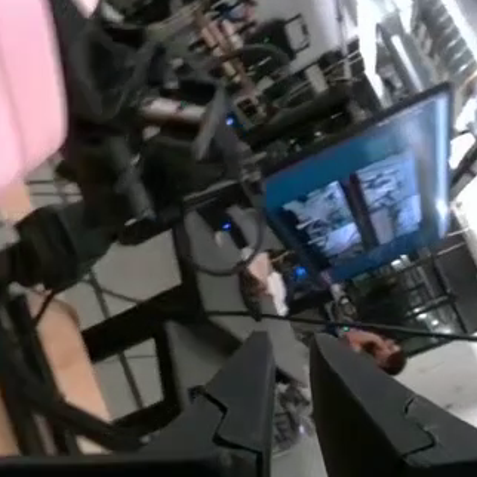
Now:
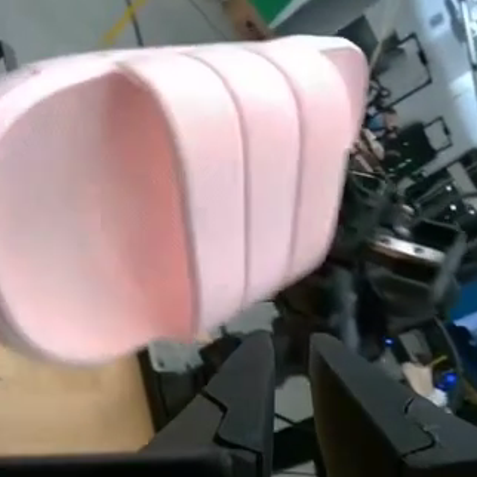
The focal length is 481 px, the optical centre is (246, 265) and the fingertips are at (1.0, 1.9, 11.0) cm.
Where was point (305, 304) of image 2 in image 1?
[85, 173]
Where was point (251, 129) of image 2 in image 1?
out of view
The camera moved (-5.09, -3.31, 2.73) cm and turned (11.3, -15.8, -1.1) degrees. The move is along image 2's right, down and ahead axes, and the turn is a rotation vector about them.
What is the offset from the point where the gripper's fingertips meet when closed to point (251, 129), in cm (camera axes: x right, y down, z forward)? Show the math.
Same point in image 1: out of view, so can't triangulate
Depth by eye ≈ 13.6 cm
Right of the camera = (x - centre x) × depth / focal length = (251 - 246) × 13.6 / 481 = 0.1 cm
Down from the camera = (y - centre y) × depth / focal length = (129 - 265) × 13.6 / 481 = -3.8 cm
Offset = (right, down, depth) - fingertips = (0.1, -3.8, 13.6) - (1.0, 1.9, 11.0) = (-0.9, -5.7, 2.6) cm
Between the fingers? no
